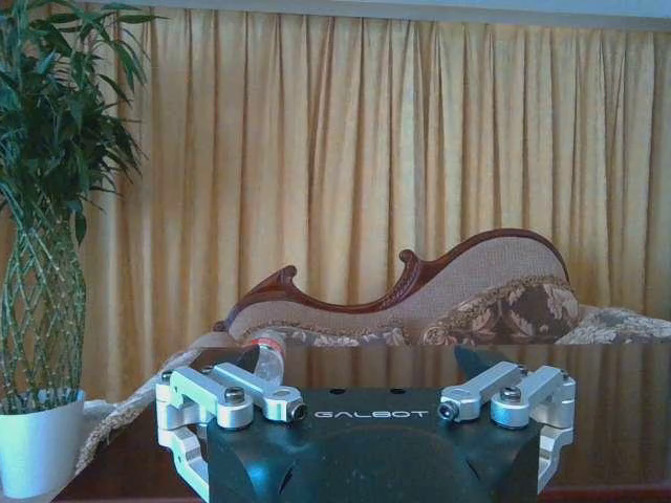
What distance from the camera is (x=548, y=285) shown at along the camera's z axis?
1745mm

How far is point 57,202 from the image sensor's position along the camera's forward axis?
1.698 m

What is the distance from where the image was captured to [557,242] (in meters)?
2.542

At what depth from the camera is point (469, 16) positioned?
2451 mm

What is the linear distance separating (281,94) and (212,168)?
59.4 centimetres

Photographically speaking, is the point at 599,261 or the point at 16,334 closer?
the point at 16,334

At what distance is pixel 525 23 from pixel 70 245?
280.3 centimetres

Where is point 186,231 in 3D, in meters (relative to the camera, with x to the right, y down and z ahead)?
(-0.878, -0.148, 2.396)

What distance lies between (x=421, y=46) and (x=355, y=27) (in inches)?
16.35

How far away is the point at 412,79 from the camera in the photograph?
2457 millimetres

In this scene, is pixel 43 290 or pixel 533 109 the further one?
pixel 533 109

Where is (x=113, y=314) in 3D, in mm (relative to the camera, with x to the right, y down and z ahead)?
(-1269, 331, 2332)

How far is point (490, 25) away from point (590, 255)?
1569 millimetres

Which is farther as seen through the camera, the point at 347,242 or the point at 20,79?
the point at 347,242

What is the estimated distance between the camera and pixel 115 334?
2.341 meters

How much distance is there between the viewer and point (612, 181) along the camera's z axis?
8.557 feet

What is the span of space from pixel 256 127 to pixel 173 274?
0.984 meters

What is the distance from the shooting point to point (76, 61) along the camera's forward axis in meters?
1.745

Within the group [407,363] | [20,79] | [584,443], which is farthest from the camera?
[20,79]

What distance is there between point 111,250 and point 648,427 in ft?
8.195

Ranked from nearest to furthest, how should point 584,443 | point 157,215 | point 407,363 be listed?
point 584,443
point 407,363
point 157,215

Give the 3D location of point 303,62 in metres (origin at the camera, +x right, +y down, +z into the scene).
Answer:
(-0.198, -1.139, 2.412)

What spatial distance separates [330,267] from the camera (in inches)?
97.58
